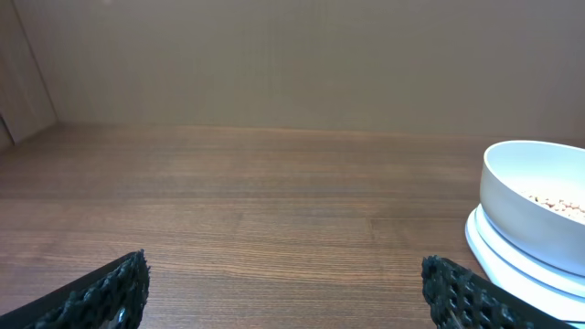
required lateral move for the bowl at column 536, row 206: right
fingertip plane to the bowl at column 536, row 206: 129 mm
